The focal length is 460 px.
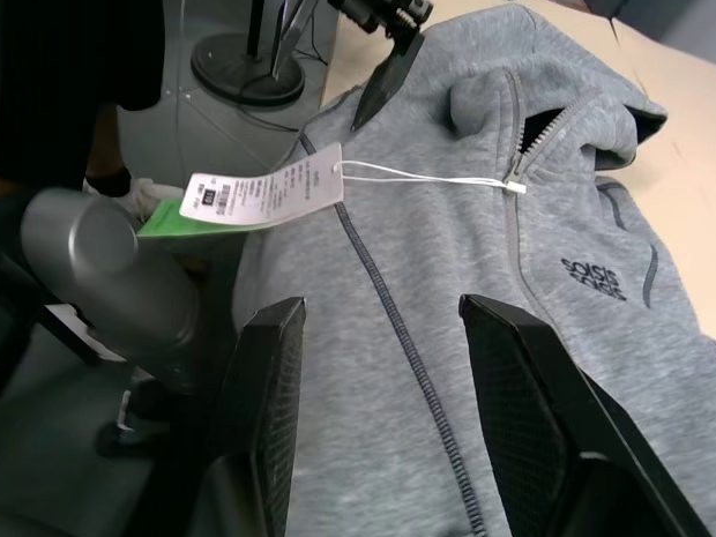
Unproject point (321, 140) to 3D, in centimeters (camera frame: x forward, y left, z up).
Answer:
(31.5, 2.5, 8.9)

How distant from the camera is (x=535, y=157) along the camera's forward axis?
1.007ft

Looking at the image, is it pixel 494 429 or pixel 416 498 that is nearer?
pixel 494 429

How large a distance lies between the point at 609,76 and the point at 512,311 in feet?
1.300

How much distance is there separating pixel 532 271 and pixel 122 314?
325mm

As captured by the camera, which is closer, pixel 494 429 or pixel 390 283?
pixel 494 429

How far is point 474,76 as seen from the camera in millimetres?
347

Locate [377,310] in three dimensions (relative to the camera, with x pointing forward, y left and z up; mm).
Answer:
(243, -10, -22)

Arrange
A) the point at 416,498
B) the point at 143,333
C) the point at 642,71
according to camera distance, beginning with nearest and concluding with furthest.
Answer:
1. the point at 416,498
2. the point at 143,333
3. the point at 642,71

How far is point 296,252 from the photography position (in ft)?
0.881

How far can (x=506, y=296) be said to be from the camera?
0.817ft

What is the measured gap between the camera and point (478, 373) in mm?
98

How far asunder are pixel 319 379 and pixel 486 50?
0.324 metres

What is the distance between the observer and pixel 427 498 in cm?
19.6

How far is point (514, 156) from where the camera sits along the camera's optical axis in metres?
0.301

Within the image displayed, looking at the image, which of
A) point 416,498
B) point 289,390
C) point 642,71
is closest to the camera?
point 289,390

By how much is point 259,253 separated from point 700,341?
26.9 cm

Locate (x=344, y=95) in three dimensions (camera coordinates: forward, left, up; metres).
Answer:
(0.341, 0.010, 0.130)

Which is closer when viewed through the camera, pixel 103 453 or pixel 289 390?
pixel 289 390

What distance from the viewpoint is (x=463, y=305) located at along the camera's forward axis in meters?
0.108

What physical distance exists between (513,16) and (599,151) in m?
0.170

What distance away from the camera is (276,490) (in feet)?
0.230

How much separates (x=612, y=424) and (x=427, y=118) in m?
0.307
